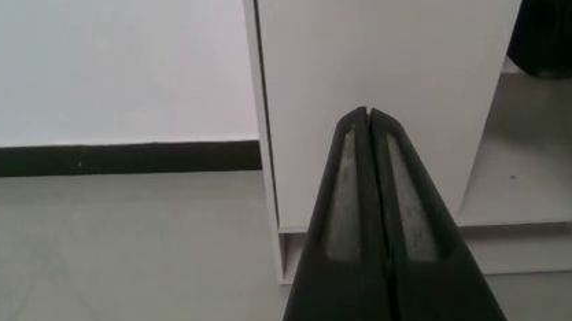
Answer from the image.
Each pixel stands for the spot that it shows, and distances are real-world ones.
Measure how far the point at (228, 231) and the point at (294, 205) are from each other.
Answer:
roughly 0.264 m
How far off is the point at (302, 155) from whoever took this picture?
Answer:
roughly 0.498 m
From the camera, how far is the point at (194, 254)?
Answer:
roughly 0.758 m
